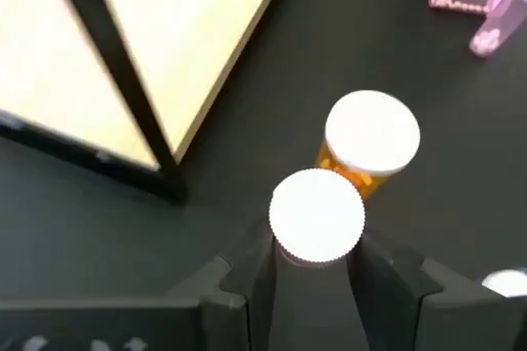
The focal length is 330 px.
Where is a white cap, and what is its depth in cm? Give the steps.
Location: (373, 130)
Edges: (330, 111), (414, 153)
Size in pixels = sqrt((414 - 330)^2 + (153 - 111)^2) = 94 px
Actual size ≈ 4.5 cm
Distance = focal length * actual size / size in pixels = 330 * 4.5 / 94 = 15.8 cm
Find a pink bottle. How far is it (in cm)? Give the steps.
Location: (490, 31)
Edges: (498, 3), (519, 24)
Size in pixels = sqrt((519 - 498)^2 + (24 - 3)^2) = 30 px
Actual size ≈ 2.2 cm
Distance = focal length * actual size / size in pixels = 330 * 2.2 / 30 = 24.2 cm
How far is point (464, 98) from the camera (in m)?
0.26
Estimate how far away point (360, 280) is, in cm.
8.7
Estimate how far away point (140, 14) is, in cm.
20.4
